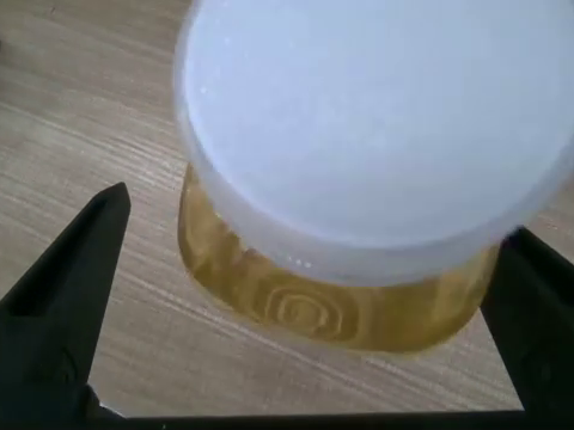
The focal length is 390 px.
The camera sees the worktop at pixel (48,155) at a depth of 0.24 m.
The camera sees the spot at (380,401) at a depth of 0.19 m.
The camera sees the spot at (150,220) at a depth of 0.22 m.
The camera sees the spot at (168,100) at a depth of 0.25 m.
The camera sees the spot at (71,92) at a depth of 0.25 m.
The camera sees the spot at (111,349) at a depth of 0.20 m.
